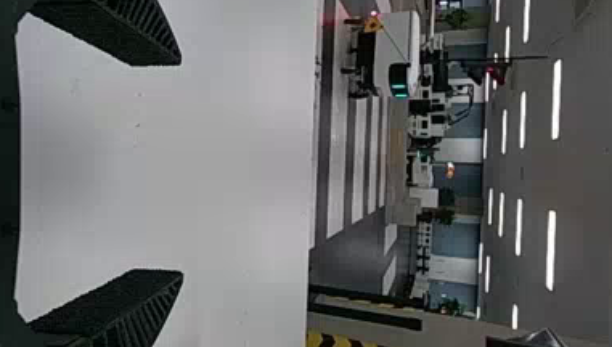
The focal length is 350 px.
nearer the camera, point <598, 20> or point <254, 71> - point <254, 71>
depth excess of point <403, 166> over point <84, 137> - 755 cm
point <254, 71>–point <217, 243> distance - 21 cm
